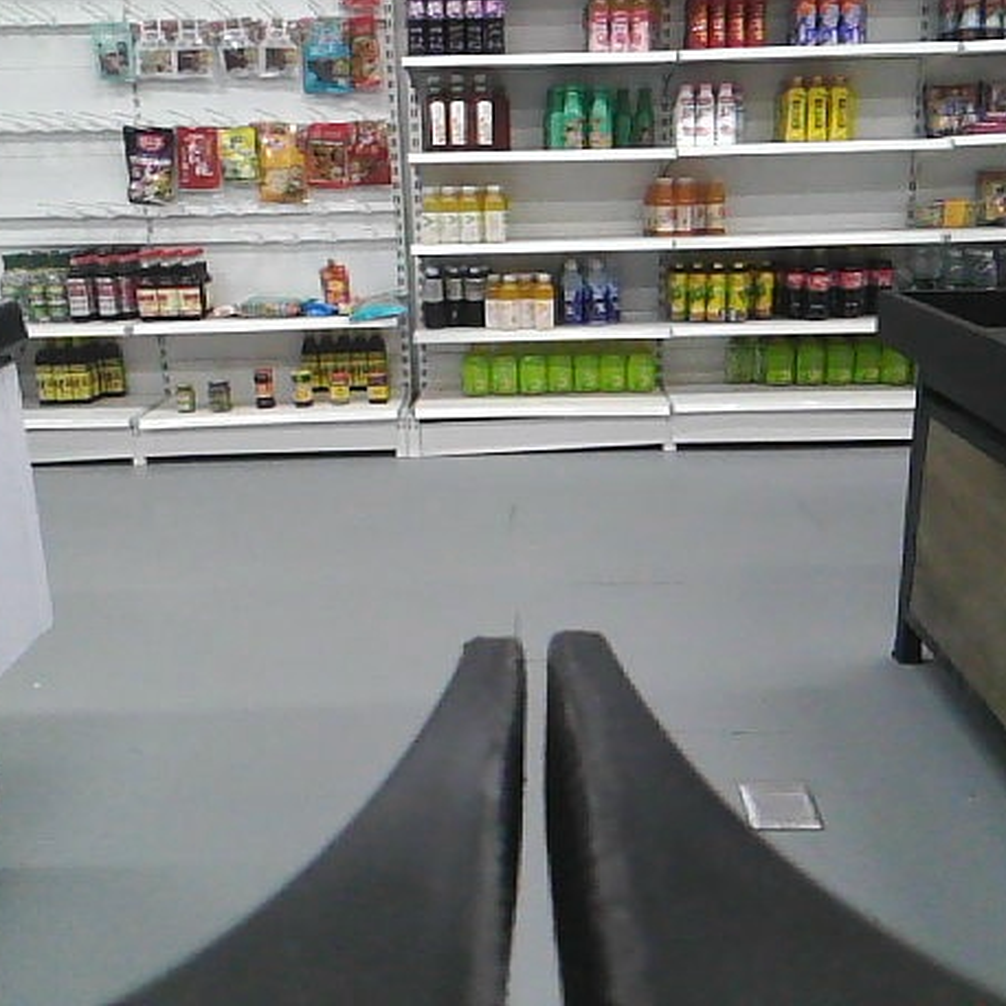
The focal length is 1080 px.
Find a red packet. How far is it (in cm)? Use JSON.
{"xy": [200, 154], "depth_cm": 381.8}
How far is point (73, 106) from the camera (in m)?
3.805
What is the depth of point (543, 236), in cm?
389.2
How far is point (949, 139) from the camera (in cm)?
360.5
